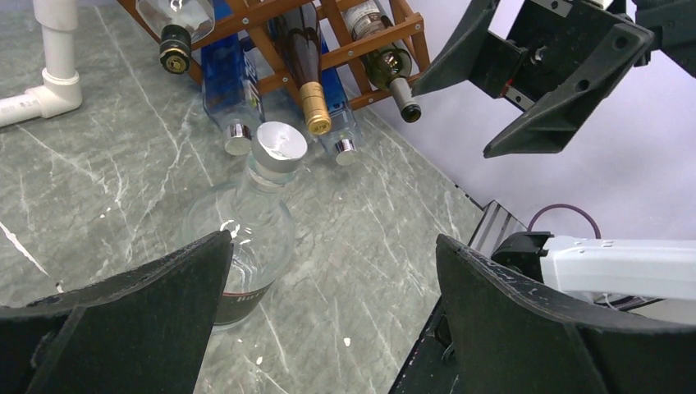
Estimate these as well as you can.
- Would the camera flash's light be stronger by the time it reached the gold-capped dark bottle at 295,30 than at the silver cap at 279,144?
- no
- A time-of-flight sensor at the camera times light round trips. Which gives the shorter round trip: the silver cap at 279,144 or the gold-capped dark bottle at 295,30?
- the silver cap
